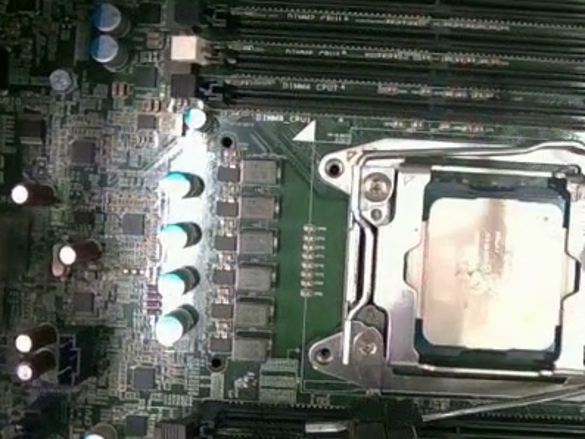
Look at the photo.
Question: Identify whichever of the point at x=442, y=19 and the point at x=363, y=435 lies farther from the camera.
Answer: the point at x=442, y=19

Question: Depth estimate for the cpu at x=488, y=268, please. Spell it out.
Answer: seventeen centimetres

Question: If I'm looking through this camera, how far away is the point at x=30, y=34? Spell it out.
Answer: eighteen centimetres

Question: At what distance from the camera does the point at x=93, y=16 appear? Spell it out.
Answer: seventeen centimetres

